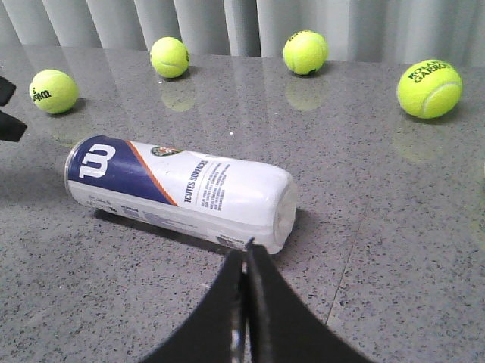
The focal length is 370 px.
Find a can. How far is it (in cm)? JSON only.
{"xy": [228, 202], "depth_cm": 28.4}
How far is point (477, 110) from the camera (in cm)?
45.3
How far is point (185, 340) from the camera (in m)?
0.068
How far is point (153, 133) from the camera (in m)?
0.511
